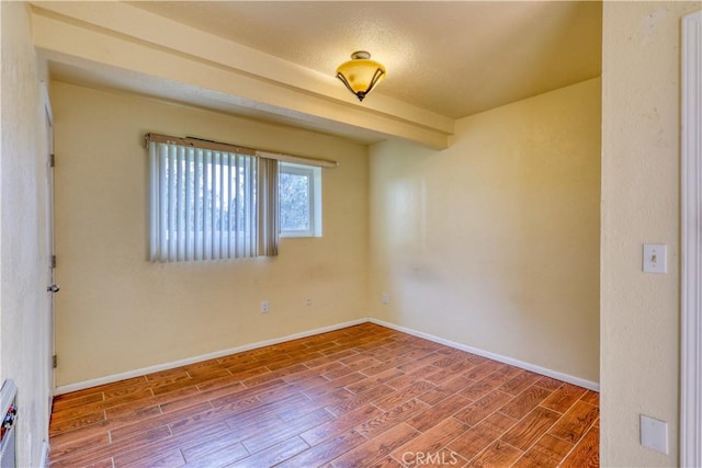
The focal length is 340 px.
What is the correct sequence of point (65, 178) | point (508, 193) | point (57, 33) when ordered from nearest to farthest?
1. point (57, 33)
2. point (65, 178)
3. point (508, 193)

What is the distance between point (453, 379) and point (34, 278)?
9.36 ft

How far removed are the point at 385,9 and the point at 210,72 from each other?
1125mm

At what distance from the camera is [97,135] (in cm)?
272

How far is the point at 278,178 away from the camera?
365 centimetres

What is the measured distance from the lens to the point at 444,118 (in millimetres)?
3422

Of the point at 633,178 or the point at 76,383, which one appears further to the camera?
the point at 76,383

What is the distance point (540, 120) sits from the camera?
2904 millimetres

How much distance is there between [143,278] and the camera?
2.94m

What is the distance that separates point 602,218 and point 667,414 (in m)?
0.83

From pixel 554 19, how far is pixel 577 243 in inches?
66.2

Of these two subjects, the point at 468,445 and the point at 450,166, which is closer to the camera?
the point at 468,445

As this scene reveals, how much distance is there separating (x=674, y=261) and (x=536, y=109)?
79.1 inches

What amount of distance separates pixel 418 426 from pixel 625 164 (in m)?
1.85

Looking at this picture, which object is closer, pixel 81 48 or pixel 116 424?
pixel 81 48

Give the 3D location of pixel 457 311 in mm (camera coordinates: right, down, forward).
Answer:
(1132, 825, 3555)

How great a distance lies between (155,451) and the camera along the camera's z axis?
1.93 metres

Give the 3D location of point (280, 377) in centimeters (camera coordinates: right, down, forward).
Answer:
(-61, 124, 289)

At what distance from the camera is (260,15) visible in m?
1.83

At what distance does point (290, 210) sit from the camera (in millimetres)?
3988

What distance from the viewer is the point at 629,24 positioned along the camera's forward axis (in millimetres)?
1457

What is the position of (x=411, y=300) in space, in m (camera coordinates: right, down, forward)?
(0.74, 0.81, 4.06)

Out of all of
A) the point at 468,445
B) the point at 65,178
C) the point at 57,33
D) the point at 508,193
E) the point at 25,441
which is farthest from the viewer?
the point at 508,193
